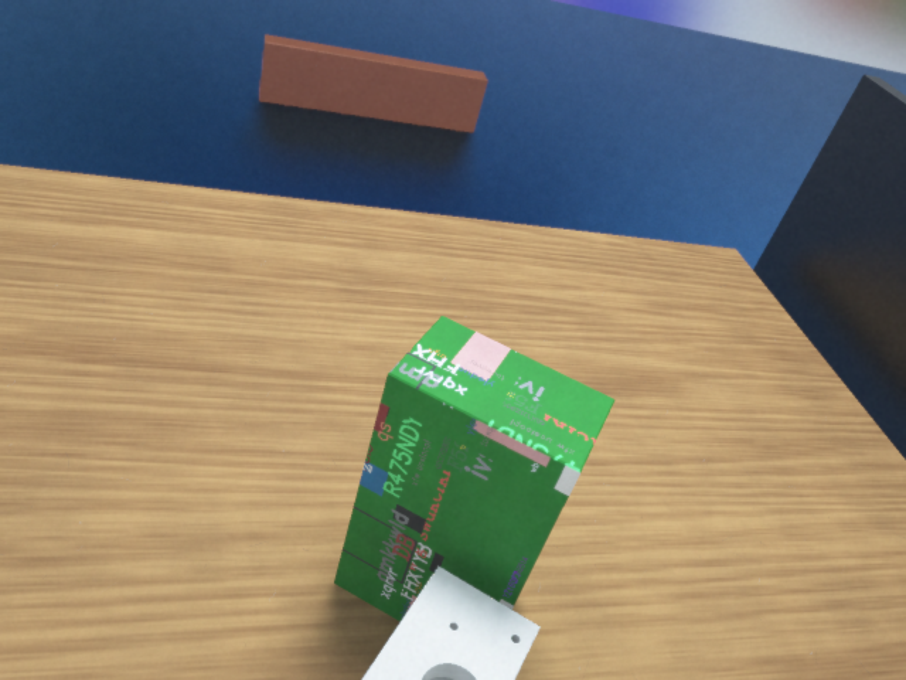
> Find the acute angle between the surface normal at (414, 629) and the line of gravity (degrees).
0
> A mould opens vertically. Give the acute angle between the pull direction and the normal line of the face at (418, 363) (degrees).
0
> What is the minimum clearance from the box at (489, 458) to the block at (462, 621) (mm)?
15
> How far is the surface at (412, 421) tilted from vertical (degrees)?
0
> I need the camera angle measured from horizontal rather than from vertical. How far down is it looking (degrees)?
37
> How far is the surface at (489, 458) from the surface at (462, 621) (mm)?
76
